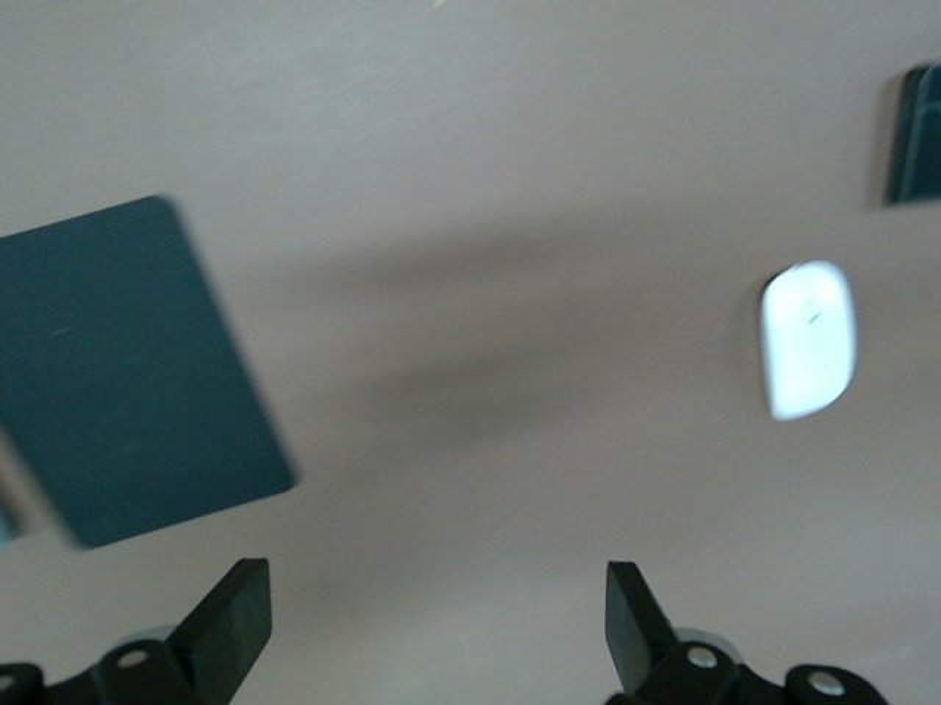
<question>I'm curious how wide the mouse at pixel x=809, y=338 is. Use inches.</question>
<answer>2.6 in.</answer>
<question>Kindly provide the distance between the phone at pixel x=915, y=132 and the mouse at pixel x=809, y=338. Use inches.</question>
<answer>5.6 in.</answer>
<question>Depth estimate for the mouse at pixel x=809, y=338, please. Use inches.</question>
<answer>15.7 in.</answer>
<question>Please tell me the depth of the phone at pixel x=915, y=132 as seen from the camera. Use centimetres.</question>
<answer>35.9 cm.</answer>
